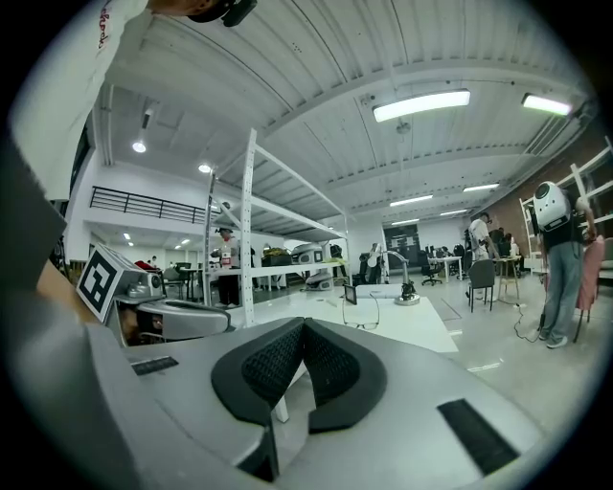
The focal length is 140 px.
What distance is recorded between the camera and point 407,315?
0.522 metres

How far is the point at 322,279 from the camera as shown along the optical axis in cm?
200.3

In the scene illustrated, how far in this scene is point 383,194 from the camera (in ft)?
12.524

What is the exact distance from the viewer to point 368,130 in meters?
1.737

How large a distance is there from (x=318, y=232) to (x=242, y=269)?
1.245 meters

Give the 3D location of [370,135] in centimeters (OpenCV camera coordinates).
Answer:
(99.1, -170.2, 182.4)

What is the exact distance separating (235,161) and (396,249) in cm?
528.0

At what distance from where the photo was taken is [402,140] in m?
1.559

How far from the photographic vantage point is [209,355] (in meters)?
0.045

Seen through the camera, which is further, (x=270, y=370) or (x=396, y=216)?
(x=396, y=216)

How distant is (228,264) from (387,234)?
5.238m

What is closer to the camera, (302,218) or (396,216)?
(302,218)

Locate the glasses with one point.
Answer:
[370,325]

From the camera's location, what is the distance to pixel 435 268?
3479mm

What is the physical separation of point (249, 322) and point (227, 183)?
1224 millimetres

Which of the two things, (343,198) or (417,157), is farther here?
(343,198)

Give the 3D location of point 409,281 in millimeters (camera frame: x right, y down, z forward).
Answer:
(568, 205, 686)

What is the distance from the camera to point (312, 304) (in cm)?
90.0
